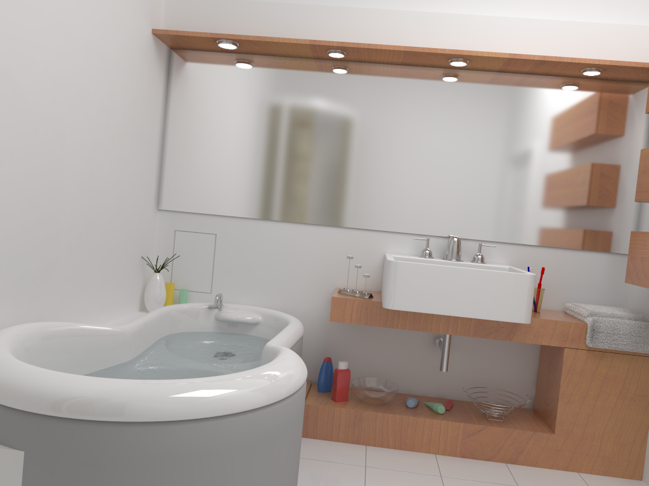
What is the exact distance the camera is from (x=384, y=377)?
307 centimetres

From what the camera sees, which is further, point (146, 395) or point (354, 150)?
point (354, 150)

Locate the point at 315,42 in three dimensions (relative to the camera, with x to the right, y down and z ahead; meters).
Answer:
(-0.05, -0.98, 2.76)

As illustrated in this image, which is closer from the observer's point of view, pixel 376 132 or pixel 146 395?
pixel 146 395

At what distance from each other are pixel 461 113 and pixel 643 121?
0.92m

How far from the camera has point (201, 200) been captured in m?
3.11

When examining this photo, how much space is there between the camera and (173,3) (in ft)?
9.66

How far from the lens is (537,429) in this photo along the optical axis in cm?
269

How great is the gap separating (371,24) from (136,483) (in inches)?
93.8

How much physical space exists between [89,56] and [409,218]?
171 cm

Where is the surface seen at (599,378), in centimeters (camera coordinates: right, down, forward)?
(128, 63, 262)

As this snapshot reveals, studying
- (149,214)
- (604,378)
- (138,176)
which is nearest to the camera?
(604,378)

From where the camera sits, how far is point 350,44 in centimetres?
274

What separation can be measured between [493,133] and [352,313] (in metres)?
1.21

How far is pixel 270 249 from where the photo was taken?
10.1 ft

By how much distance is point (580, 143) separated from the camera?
2.92 meters

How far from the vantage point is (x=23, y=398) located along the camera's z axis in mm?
1296

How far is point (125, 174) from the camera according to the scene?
8.81 feet

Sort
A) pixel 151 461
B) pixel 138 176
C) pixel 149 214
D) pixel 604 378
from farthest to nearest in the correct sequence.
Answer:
1. pixel 149 214
2. pixel 138 176
3. pixel 604 378
4. pixel 151 461

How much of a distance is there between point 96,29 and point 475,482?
2490 millimetres

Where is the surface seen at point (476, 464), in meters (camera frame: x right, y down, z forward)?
(0.71, 1.04, 2.63)

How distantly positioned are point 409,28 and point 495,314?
1486mm

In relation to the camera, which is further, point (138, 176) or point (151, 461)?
point (138, 176)
